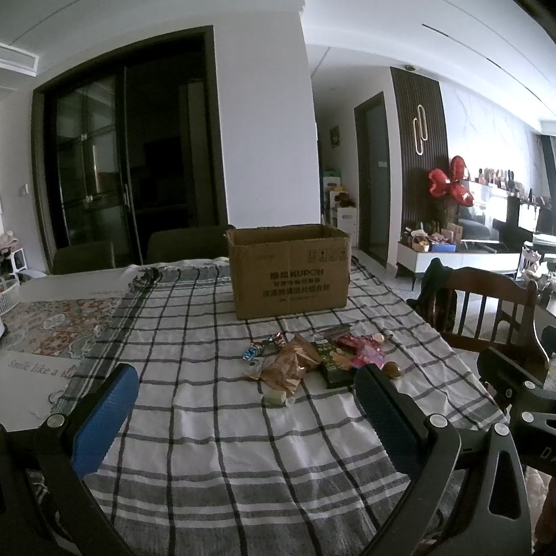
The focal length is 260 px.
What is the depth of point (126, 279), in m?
0.808
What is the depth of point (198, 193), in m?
1.694
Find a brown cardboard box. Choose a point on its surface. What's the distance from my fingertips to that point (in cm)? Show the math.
Where the fingertips would meet: at (246, 359), depth ≈ 13.1 cm
Brown cardboard box: at (288, 269), depth ≈ 47.4 cm
Forward = object depth - fingertip depth = 47.4 - 13.1 = 34.3 cm
Right of the fingertips ≈ 7.7 cm
Down from the fingertips ≈ -7.4 cm
Straight-line distance = √(forward² + right² + down²) = √(34.3² + 7.7² + (-7.4)²) = 35.9 cm
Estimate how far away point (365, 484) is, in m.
0.185
